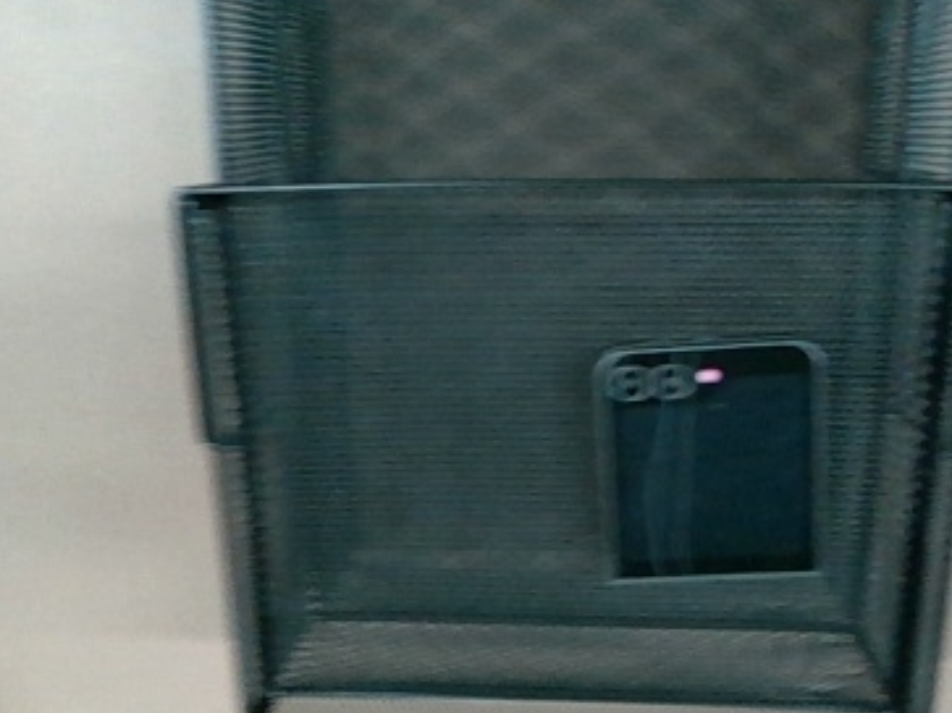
- narrower than 32 millimeters, the phone at (x=709, y=423)? (Y/N)
- N
